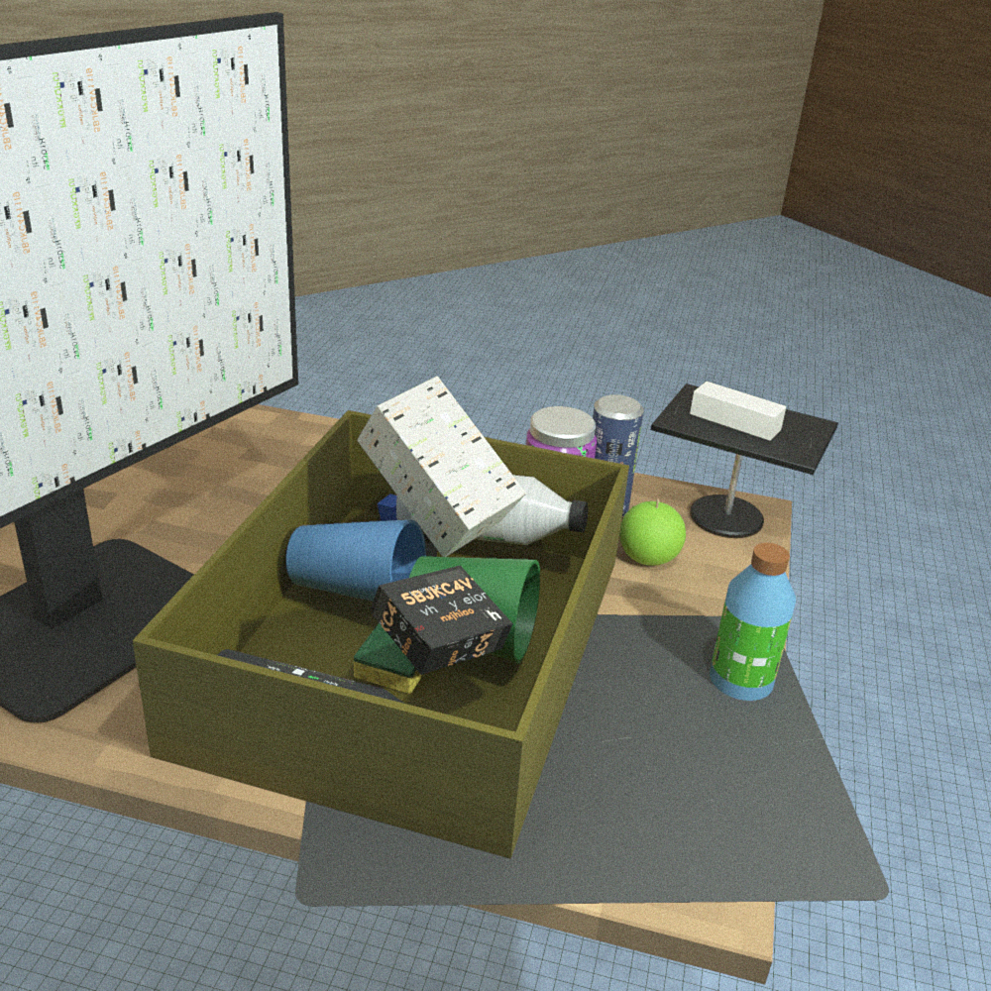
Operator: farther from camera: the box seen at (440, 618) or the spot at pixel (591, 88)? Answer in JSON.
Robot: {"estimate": "spot at pixel (591, 88)"}
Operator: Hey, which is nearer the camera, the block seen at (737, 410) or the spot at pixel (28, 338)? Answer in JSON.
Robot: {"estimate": "spot at pixel (28, 338)"}
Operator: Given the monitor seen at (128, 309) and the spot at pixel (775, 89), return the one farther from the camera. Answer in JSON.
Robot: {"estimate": "spot at pixel (775, 89)"}
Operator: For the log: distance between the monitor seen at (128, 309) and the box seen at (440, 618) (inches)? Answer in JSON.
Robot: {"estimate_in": 14.6}
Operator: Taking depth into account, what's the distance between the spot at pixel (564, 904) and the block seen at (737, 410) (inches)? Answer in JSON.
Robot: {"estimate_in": 22.0}
